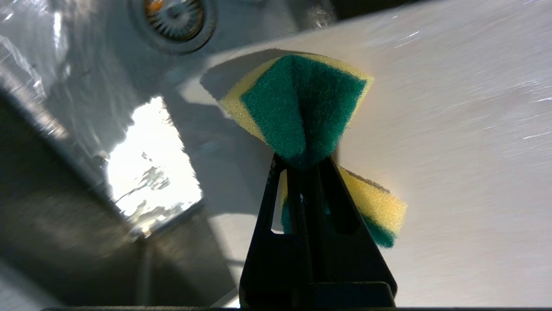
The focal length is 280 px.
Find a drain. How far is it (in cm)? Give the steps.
Pixel: (175, 22)
Opposite edges: (137, 26), (214, 26)
Apparent span = 214 − 137 = 77 px
True span ≈ 11.0 cm
Depth = focal length × true span ÷ apparent span = 280 × 11.0 ÷ 77 = 40.0 cm
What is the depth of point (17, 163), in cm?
33.4
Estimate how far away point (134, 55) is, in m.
0.40
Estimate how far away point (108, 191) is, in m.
0.41
